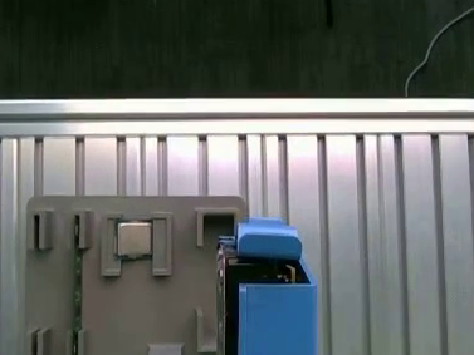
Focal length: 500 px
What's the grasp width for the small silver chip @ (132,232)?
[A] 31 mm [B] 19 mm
A
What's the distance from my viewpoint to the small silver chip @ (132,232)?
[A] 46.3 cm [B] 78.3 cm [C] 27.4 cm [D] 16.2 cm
A
